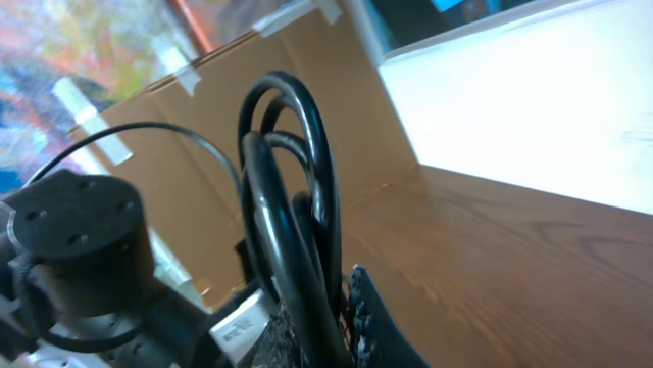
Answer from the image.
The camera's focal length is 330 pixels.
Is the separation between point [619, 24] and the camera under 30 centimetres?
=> Nope
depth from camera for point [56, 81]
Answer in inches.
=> Somewhere near 30.3 inches.
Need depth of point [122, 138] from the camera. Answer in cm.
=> Point [122, 138] sits about 83.1 centimetres away.
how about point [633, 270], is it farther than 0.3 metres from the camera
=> Yep
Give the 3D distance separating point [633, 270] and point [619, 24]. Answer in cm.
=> ~34.9 centimetres
